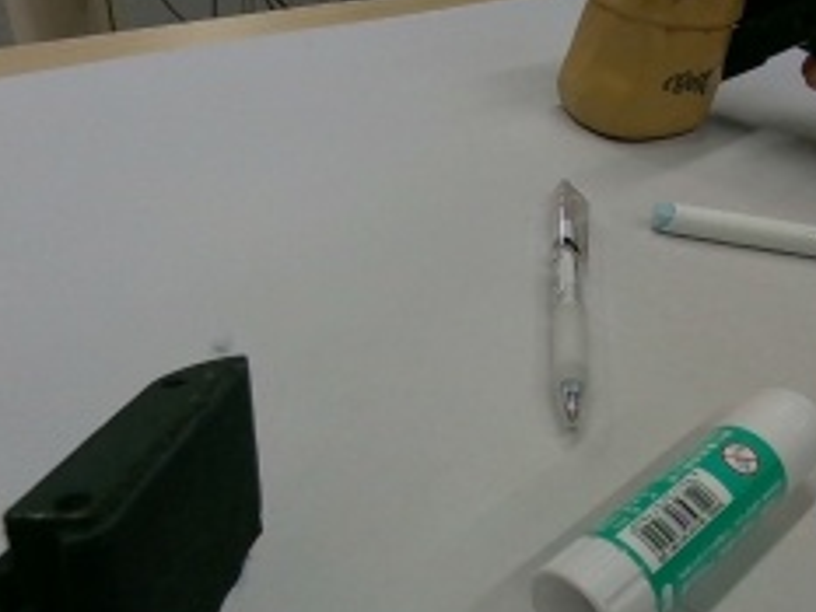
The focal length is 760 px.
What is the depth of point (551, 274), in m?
0.29
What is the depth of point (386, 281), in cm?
27.6
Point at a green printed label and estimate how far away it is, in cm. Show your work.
Pixel: (691, 508)
Edge pixels: (668, 472), (726, 542)
Size in the image = √((726 - 668)² + (542 - 472)²) = 91 px
Physical size ≈ 2.1 cm
Distance = focal length × physical size / size in the image = 760 × 2.1 / 91 = 17.5 cm
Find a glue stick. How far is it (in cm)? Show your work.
Pixel: (614, 578)
Edge pixels: (647, 484), (716, 558)
Size in the image = √((716 - 647)² + (558 - 484)²) = 101 px
Physical size ≈ 2.3 cm
Distance = focal length × physical size / size in the image = 760 × 2.3 / 101 = 17.3 cm
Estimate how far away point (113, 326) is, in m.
0.24
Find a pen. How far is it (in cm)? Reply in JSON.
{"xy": [800, 239], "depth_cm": 31.9}
